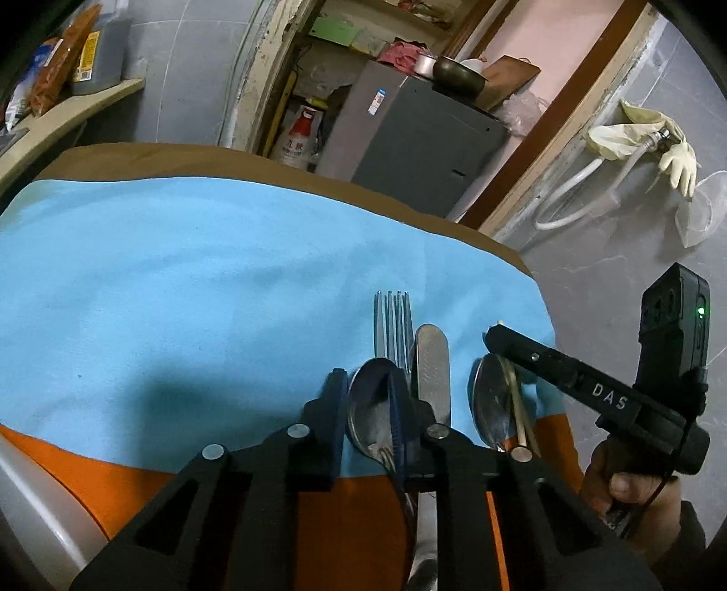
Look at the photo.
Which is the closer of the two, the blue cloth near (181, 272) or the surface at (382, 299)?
blue cloth near (181, 272)
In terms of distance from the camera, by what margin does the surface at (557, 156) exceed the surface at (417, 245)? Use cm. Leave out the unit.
35.1
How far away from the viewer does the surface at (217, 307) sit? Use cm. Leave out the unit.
10.4
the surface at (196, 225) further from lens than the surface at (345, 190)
No.
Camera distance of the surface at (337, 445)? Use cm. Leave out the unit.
7.6
